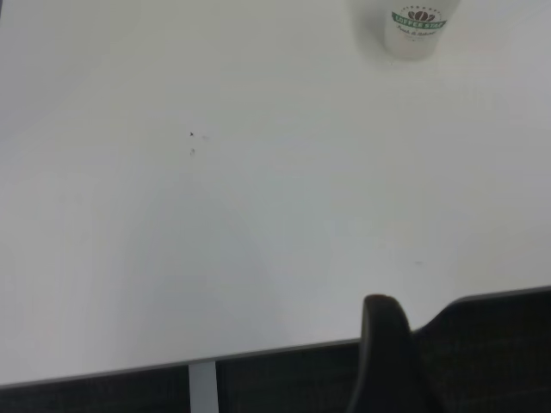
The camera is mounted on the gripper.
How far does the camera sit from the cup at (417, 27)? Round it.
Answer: 56 cm
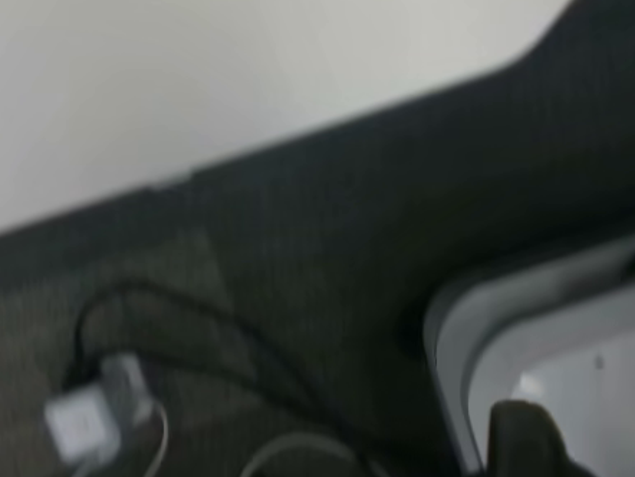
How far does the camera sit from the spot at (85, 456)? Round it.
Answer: 138 cm
